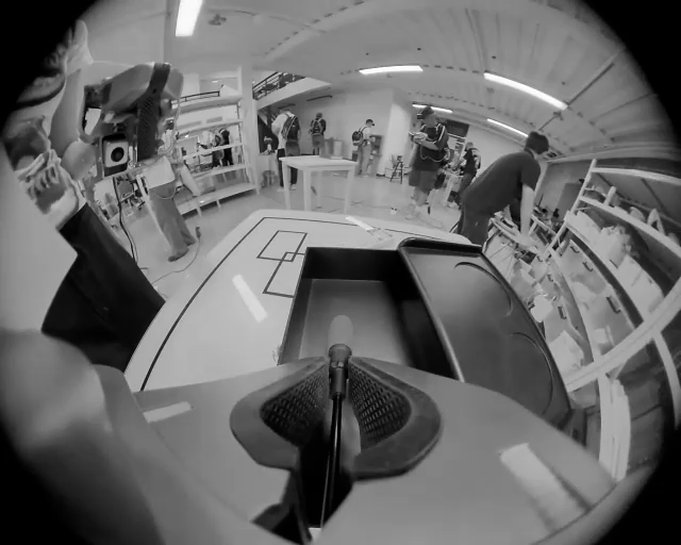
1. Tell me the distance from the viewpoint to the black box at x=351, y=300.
Around 20 cm.
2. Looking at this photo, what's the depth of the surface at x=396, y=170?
Around 420 cm.
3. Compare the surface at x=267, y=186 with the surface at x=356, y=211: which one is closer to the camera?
The surface at x=356, y=211.
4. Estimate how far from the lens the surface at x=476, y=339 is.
Around 11 cm.
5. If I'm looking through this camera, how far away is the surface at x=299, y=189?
Around 287 cm.
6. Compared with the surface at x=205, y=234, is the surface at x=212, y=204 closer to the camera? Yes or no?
No.
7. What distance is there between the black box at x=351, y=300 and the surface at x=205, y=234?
Around 238 cm.
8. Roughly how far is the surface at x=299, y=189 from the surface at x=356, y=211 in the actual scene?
Around 133 cm.
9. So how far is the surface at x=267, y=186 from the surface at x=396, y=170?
Around 369 cm.
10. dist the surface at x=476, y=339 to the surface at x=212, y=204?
Around 357 cm.
